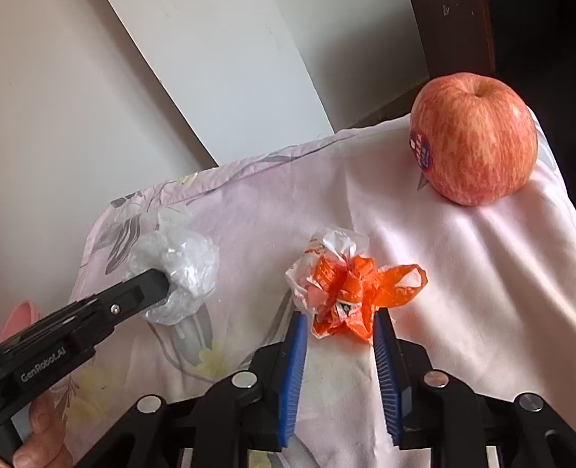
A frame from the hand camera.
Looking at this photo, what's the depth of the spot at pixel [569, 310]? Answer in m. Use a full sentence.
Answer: In this image, the depth of the spot at pixel [569, 310] is roughly 0.101 m.
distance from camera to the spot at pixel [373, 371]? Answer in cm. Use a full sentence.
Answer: In camera coordinates, the spot at pixel [373, 371] has a depth of 14.7 cm.
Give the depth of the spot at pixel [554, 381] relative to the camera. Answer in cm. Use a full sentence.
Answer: The spot at pixel [554, 381] lies at roughly 9.4 cm from the camera.
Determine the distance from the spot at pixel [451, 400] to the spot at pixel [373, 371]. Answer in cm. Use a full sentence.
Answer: The spot at pixel [373, 371] lies at a distance from the spot at pixel [451, 400] of about 8.7 cm.
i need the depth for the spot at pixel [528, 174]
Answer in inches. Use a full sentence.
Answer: The estimated depth of the spot at pixel [528, 174] from the camera is 5.6 in.
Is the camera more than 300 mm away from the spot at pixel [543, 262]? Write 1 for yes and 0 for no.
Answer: 0
